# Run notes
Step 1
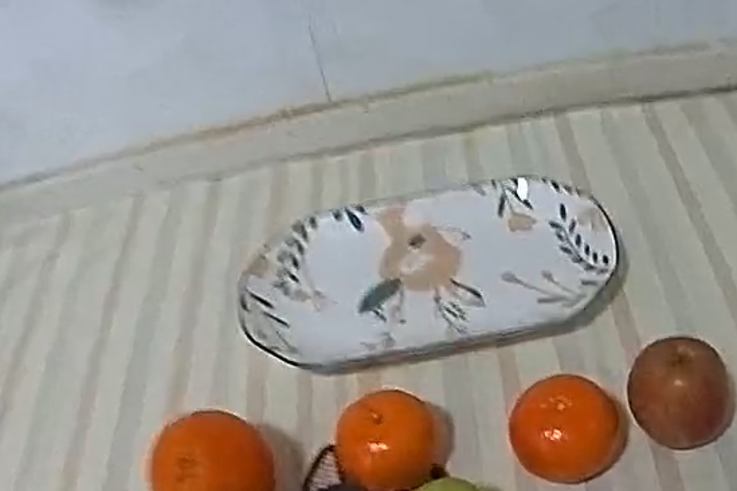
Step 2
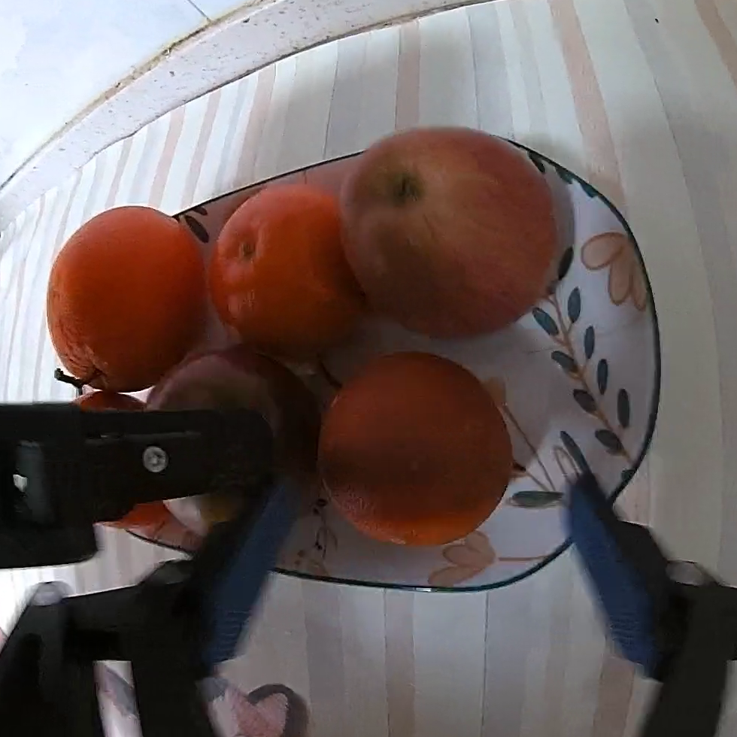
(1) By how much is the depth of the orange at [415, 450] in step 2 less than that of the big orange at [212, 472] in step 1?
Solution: 34.2 cm
